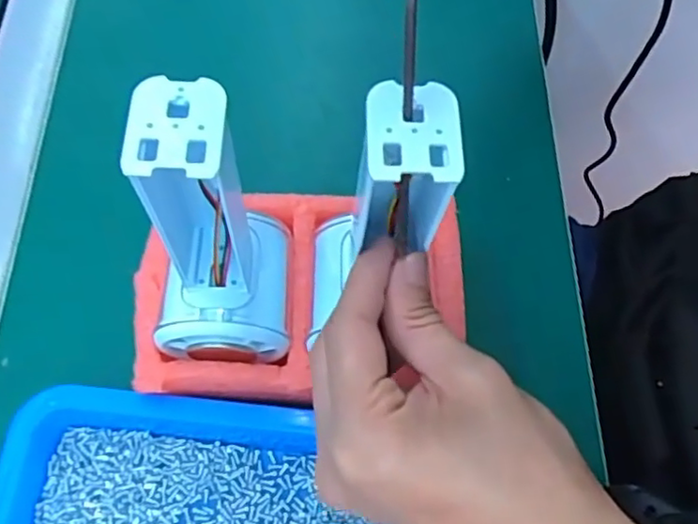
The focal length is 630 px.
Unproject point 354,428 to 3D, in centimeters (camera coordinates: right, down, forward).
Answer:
(0.1, 4.6, 17.6)

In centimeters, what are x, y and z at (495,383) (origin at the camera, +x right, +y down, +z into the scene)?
(4.4, 3.6, 19.0)

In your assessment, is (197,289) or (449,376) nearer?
(449,376)

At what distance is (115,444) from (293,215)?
0.430 feet

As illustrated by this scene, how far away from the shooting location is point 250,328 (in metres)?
0.25

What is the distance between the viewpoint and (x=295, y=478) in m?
0.29

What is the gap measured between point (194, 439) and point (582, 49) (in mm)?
455

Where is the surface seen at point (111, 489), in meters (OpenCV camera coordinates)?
(-0.104, 0.100, 0.277)

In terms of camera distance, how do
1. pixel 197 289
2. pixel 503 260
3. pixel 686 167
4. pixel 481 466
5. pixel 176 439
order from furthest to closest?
1. pixel 686 167
2. pixel 503 260
3. pixel 176 439
4. pixel 197 289
5. pixel 481 466

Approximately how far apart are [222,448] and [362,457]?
0.14 meters

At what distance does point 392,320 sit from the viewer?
208mm

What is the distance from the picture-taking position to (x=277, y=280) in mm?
270

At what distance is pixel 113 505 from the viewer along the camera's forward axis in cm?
27.5

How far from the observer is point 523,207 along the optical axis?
1.159ft

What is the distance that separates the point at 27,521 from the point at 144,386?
77 mm

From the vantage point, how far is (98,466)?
0.28 m

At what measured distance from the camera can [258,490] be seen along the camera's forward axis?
0.28m

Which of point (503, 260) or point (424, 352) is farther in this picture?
point (503, 260)

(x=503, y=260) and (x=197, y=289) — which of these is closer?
(x=197, y=289)

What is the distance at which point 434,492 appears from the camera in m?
0.17

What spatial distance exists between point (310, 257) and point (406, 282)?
0.278 feet

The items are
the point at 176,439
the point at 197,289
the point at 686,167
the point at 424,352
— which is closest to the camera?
the point at 424,352
